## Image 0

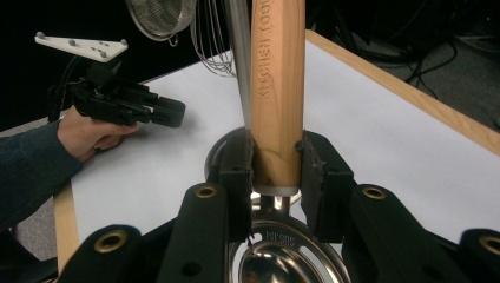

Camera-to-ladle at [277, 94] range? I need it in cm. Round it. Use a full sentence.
The camera depth at the ladle at [277, 94] is 9 cm.

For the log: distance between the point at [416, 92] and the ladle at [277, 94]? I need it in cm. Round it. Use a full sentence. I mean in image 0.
The estimated distance from the ladle at [277, 94] to the point at [416, 92] is 45 cm.

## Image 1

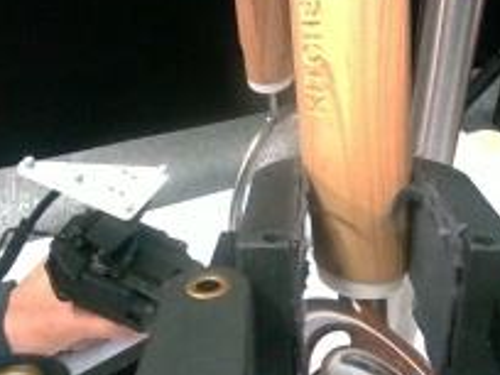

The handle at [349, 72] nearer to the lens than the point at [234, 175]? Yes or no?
yes

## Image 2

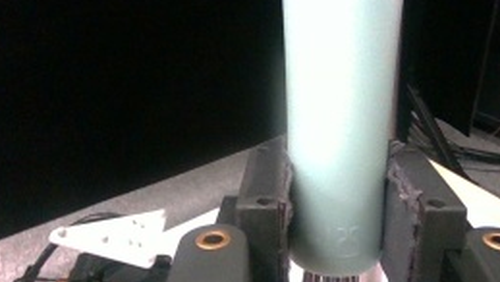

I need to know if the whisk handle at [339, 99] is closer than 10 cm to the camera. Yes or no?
yes

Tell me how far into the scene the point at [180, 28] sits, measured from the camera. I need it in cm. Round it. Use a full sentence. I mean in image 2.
The distance from the camera to the point at [180, 28] is 124 cm.

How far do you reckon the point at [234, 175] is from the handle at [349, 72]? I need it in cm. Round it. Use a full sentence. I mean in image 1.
The direct distance between the point at [234, 175] and the handle at [349, 72] works out to 131 cm.

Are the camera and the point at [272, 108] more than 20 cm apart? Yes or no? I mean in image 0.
no

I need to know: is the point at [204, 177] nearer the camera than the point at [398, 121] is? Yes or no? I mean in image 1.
no

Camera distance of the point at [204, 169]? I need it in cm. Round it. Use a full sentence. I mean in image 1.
From where the picture was taken, the point at [204, 169] is about 143 cm away.

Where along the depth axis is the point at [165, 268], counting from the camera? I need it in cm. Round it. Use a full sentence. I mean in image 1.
Looking through the camera, the point at [165, 268] is about 39 cm away.

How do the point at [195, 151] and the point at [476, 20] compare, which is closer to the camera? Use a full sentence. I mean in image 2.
Between the point at [195, 151] and the point at [476, 20], the one closer to the camera is the point at [476, 20].

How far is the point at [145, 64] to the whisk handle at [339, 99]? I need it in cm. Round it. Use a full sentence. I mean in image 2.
A straight line from the point at [145, 64] to the whisk handle at [339, 99] would be 122 cm long.

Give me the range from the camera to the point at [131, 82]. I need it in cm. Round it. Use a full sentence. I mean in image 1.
From the lens, the point at [131, 82] is about 133 cm away.

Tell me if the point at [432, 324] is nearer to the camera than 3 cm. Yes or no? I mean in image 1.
no

